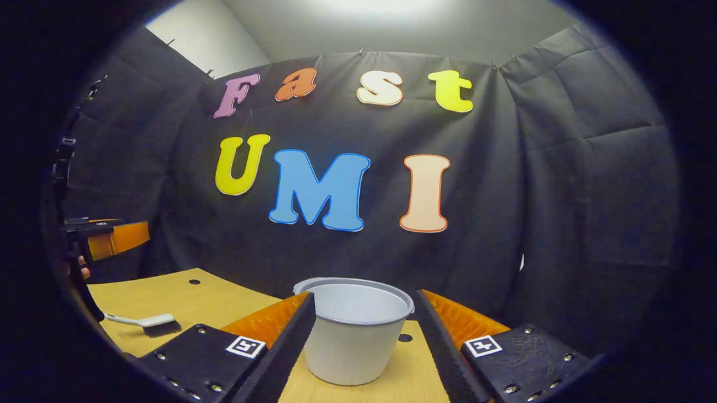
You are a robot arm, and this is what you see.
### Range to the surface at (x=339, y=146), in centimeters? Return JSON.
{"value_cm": 73.8}

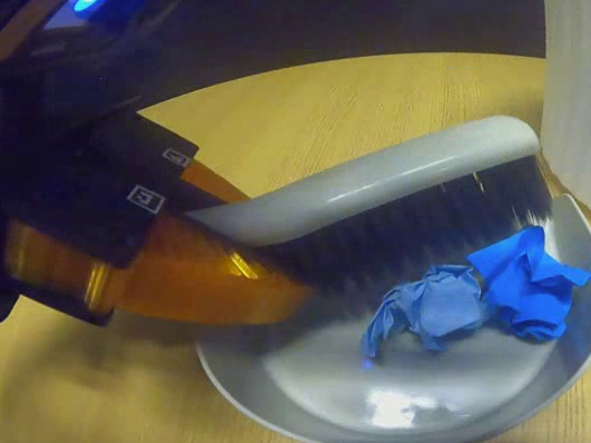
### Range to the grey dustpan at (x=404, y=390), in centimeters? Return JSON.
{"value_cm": 12.7}

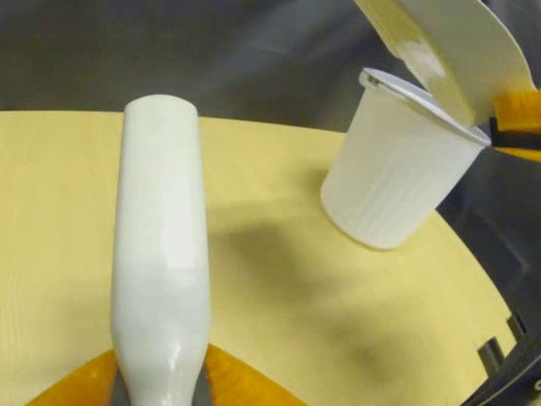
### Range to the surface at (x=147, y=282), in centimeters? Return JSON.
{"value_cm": 10.5}

